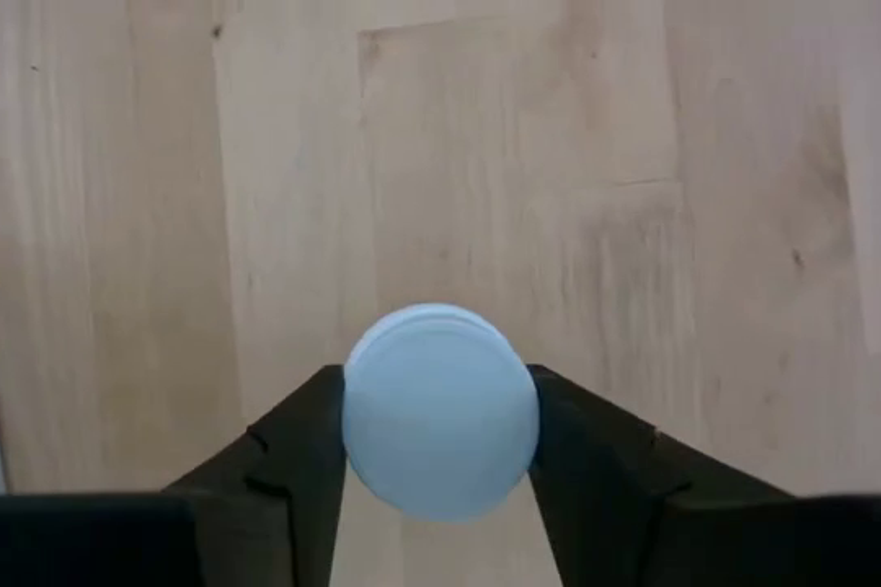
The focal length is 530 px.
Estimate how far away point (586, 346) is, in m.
0.157
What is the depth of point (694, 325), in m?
0.154
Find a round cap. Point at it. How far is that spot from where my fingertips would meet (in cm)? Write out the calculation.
Where the fingertips would meet: at (430, 386), depth ≈ 10.9 cm
Round cap: at (363, 414), depth ≈ 9.2 cm
Forward = object depth - fingertip depth = 9.2 - 10.9 = -1.7 cm
Right of the fingertips ≈ -1.3 cm
Down from the fingertips ≈ 0.2 cm
Distance = √(forward² + right² + down²) = √((-1.7)² + (-1.3)² + 0.2²) = 2.1 cm
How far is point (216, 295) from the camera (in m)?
0.166
